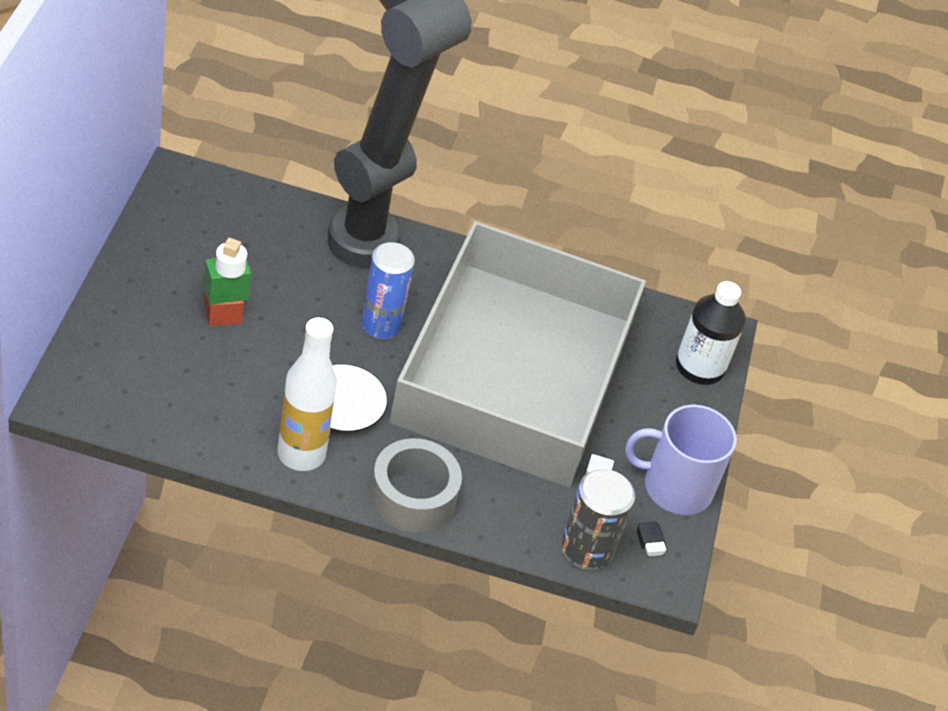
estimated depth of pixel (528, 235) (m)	3.8
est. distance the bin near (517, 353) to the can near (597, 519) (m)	0.4
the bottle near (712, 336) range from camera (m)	2.4
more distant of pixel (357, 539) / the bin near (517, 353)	pixel (357, 539)
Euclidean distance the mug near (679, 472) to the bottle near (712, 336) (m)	0.2
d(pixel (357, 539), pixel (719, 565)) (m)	0.6
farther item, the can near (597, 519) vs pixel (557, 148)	pixel (557, 148)
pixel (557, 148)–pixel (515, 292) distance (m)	1.5
